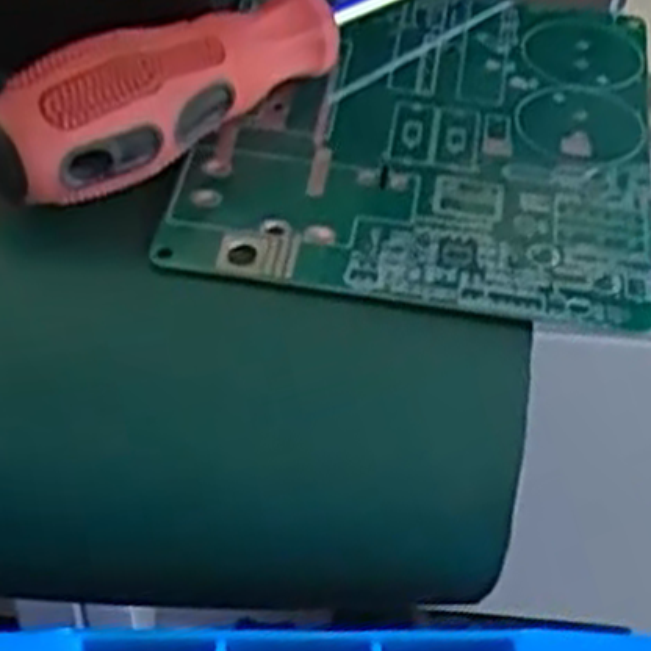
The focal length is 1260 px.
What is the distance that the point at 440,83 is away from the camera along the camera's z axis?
1.227 feet

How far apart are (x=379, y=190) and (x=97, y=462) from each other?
0.340ft

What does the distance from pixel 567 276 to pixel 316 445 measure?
7.6 cm

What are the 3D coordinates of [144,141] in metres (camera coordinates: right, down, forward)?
(-0.044, -0.044, 0.314)

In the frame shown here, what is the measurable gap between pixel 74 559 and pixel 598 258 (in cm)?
16.0

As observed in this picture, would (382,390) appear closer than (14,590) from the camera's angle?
Yes

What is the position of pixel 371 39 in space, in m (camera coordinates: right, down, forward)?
(0.014, -0.085, 0.388)

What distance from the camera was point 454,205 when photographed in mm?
329

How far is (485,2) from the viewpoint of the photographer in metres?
0.424

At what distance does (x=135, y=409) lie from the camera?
32.8 cm

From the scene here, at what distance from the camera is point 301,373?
12.50 inches

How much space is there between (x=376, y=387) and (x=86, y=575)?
0.321 ft

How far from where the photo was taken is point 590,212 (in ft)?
1.084

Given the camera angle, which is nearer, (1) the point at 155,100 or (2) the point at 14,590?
(1) the point at 155,100

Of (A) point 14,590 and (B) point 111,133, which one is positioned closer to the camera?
(B) point 111,133

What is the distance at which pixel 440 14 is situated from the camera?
403mm

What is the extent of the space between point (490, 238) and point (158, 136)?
0.282 feet

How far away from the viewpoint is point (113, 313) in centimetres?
32.0

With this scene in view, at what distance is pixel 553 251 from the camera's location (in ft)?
1.050

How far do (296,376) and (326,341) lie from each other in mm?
13

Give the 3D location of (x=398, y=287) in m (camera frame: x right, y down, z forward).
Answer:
(0.018, -0.009, 0.307)
